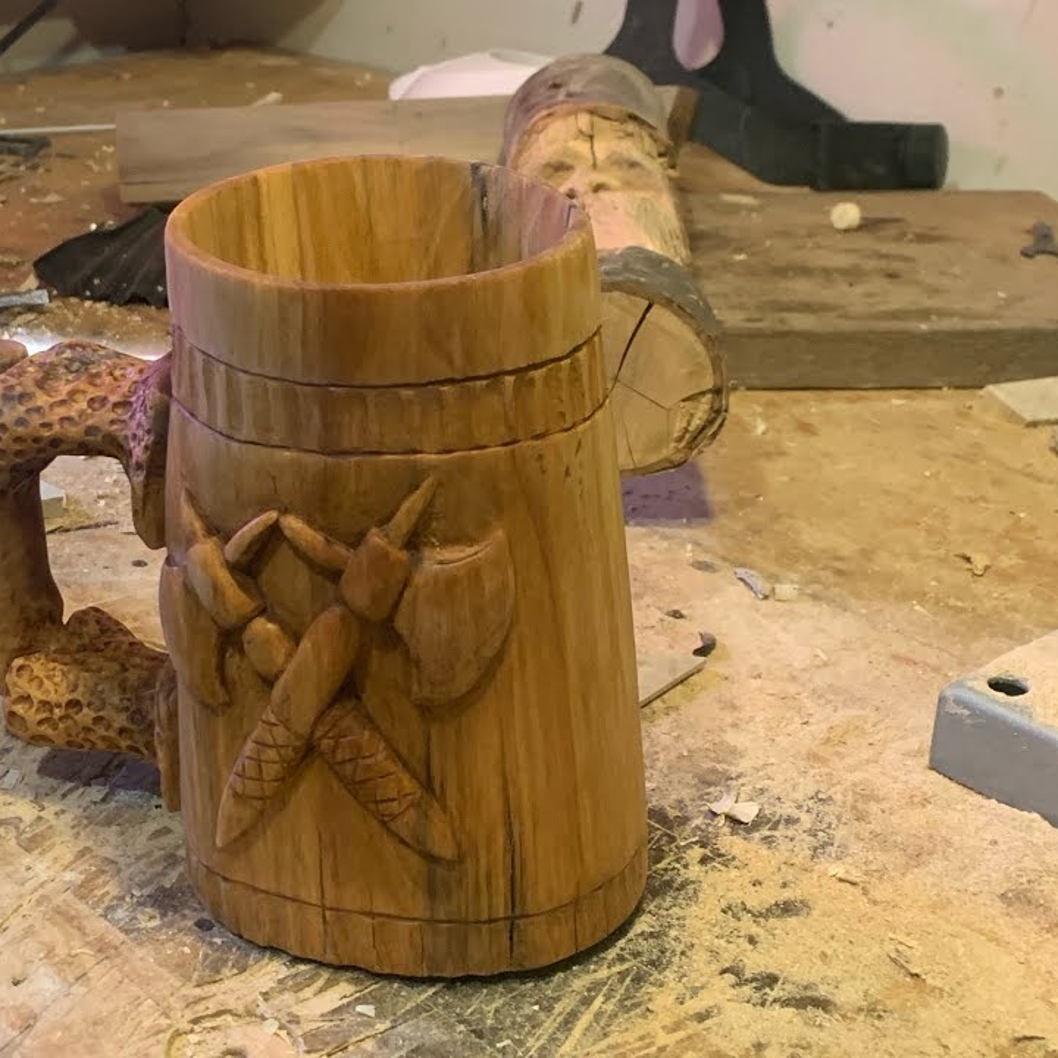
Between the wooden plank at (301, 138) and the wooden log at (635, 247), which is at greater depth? That's the wooden plank.
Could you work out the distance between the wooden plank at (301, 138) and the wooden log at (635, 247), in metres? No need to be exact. Approximately 0.31 m.
